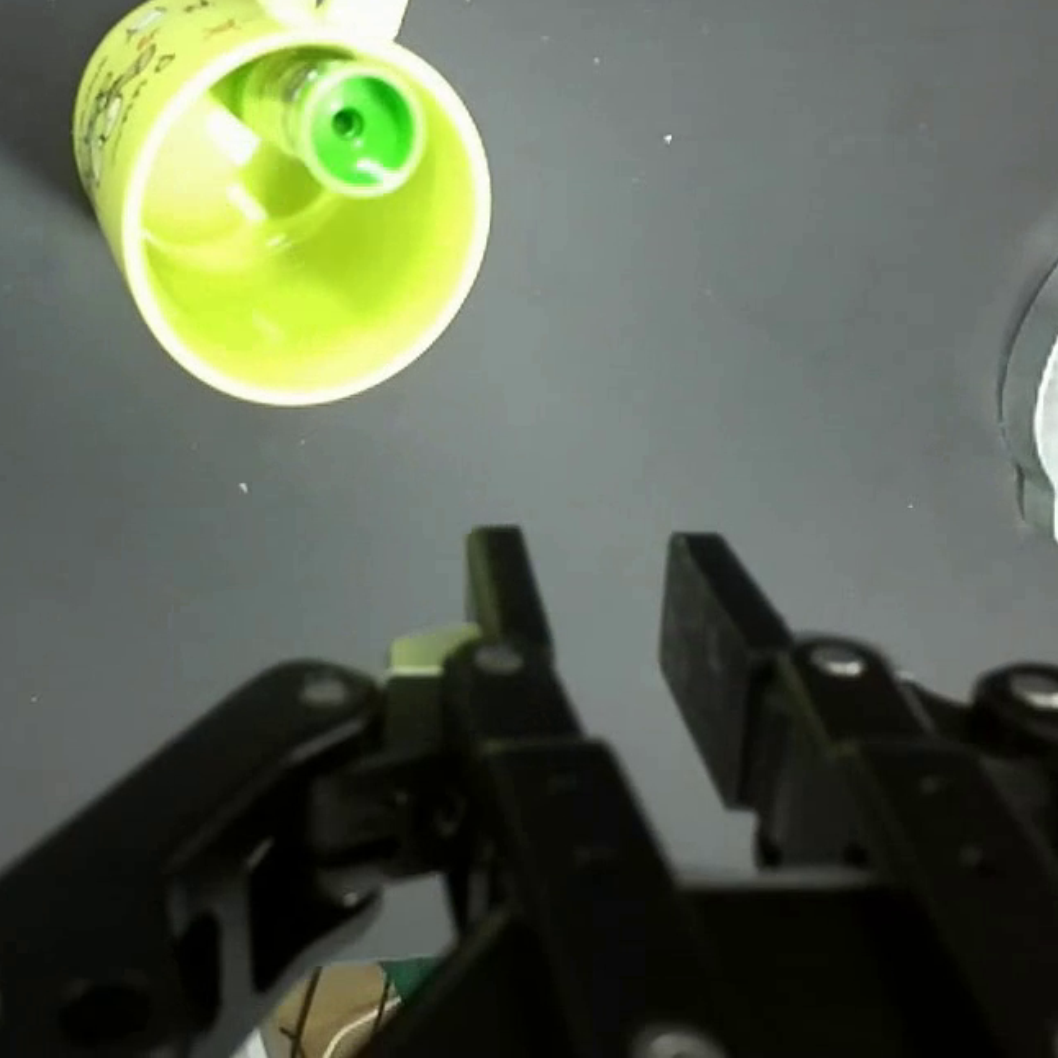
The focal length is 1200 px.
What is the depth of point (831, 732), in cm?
11.3
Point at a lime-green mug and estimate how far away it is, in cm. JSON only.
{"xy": [298, 266], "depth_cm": 34.1}
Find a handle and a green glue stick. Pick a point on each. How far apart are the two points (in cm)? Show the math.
Handle: at (372, 12), depth ~ 26.7 cm
Green glue stick: at (328, 105), depth ~ 25.3 cm
Difference across the image ~ 2.7 cm
Depth difference = 26.7 - 25.3 = 1.4 cm
Total distance = sqrt(difference across the image**2 + depth difference**2) = sqrt(2.7**2 + 1.4**2) = 3.0 cm
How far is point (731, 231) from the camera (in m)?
0.428
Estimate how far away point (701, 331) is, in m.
0.445
